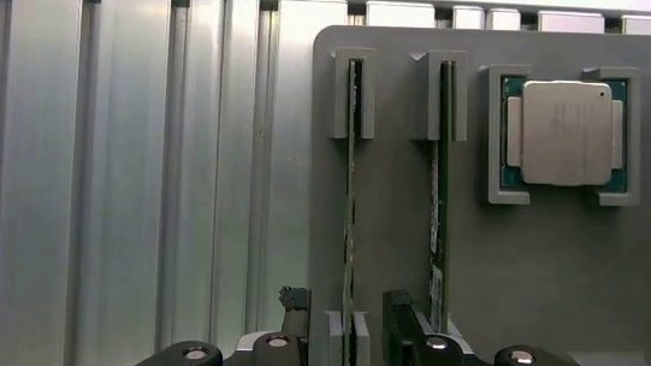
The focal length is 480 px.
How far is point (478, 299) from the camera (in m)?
0.204
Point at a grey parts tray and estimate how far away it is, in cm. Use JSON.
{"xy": [558, 272], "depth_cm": 20.5}
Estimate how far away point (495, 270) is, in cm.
20.4
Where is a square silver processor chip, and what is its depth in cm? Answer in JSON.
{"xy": [567, 114], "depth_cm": 19.4}
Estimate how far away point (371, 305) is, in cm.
20.1
